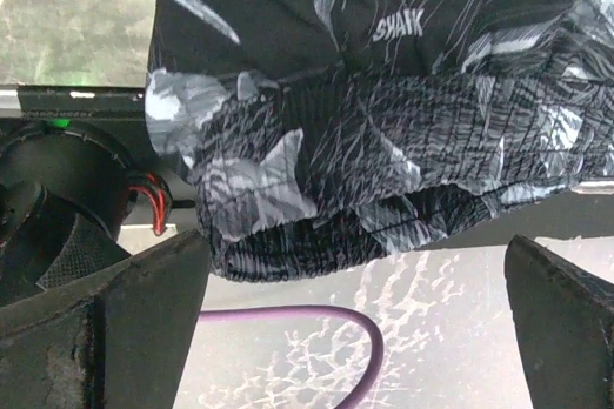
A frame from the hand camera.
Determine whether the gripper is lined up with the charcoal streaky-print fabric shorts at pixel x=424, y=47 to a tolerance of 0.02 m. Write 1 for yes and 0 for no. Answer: 0
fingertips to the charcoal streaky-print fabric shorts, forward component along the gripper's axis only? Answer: about 0.053 m
